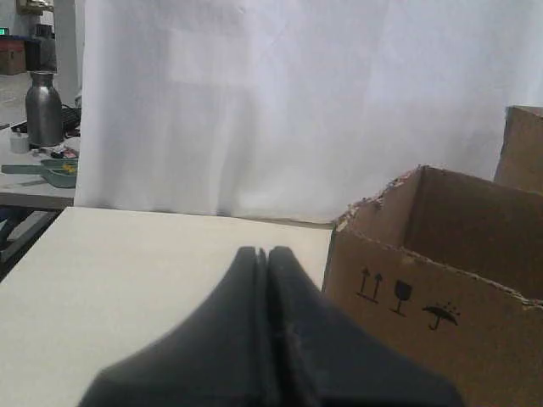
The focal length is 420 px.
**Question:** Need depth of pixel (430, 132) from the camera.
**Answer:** 66.7 cm.

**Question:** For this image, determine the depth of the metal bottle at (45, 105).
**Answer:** 89.2 cm.

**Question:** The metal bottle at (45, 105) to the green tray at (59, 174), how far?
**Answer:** 25.7 cm.

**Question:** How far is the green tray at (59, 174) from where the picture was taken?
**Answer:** 71.9 cm.

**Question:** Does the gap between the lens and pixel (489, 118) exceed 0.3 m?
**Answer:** Yep.

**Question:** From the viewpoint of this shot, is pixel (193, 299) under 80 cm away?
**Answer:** Yep.

